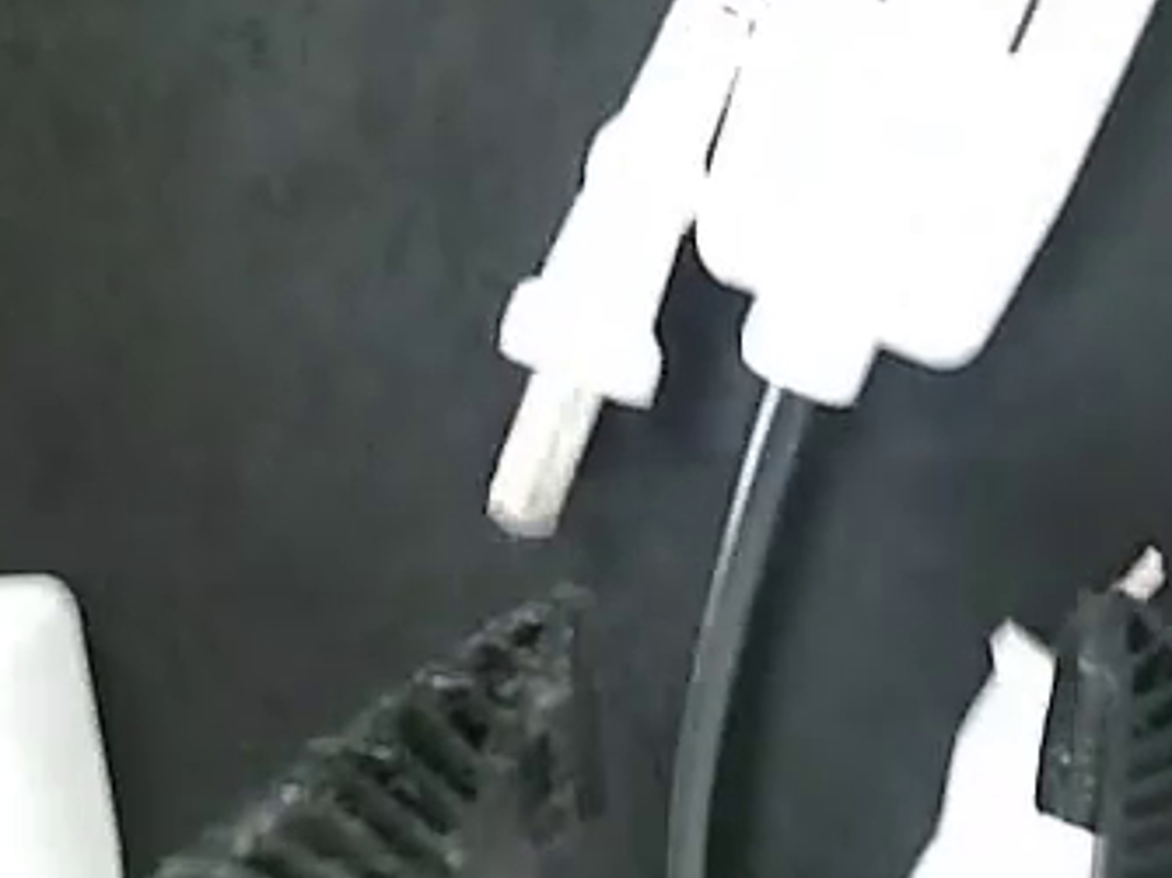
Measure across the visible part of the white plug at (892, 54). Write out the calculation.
Actual size ≈ 3.0 cm
Edge pixels: (767, 2), (1092, 139)
Apparent size = √((1092 - 767)² + (139 - 2)²) = 353 px
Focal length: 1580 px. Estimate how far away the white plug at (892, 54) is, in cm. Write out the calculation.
Distance = focal length × actual size / apparent size = 1580 × 3.0 / 353 = 13.4 cm
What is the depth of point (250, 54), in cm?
15.6
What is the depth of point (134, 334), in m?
0.16
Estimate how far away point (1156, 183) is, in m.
0.15
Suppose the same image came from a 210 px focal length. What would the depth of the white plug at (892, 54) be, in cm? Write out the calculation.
Distance = focal length × actual size / apparent size = 210 × 3.0 / 353 = 1.8 cm
